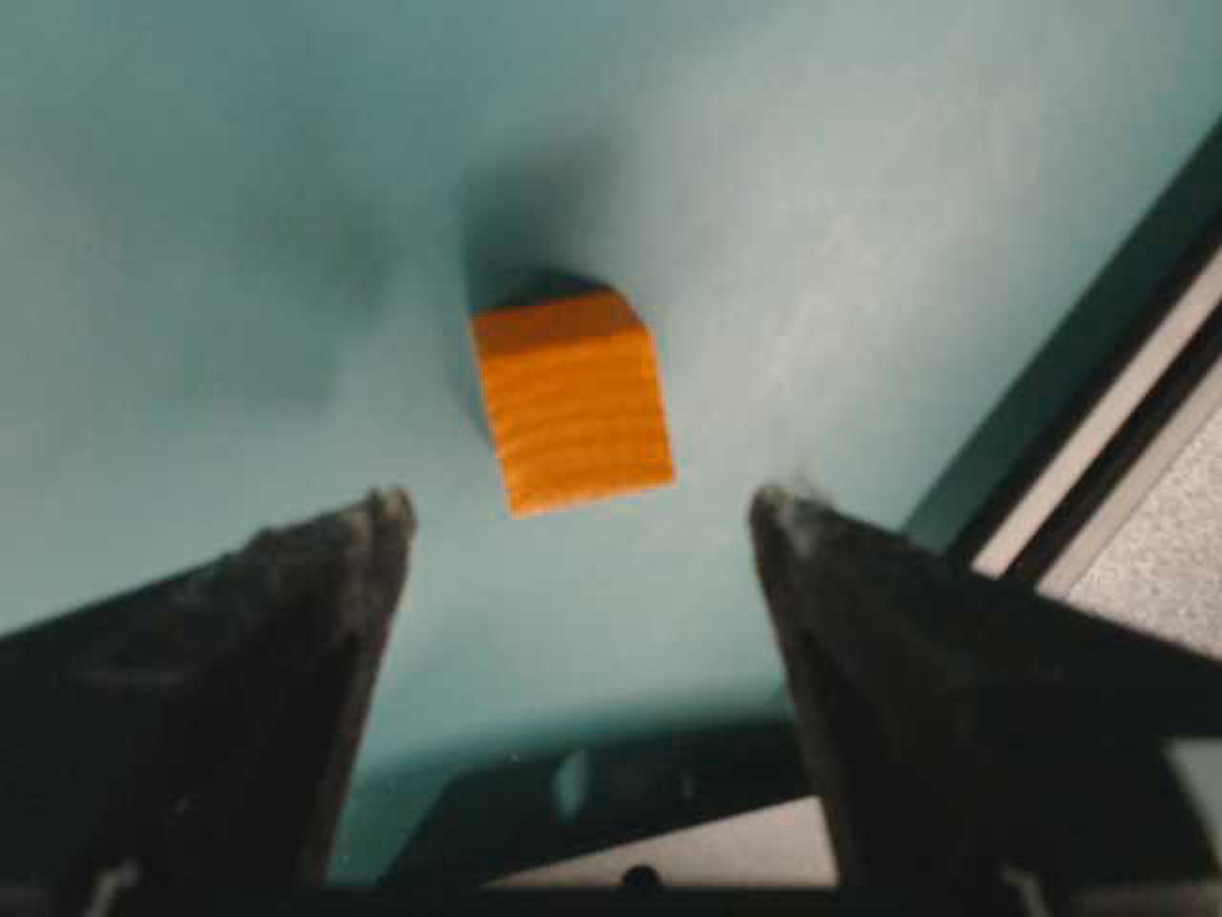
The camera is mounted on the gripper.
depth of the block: 18 centimetres.
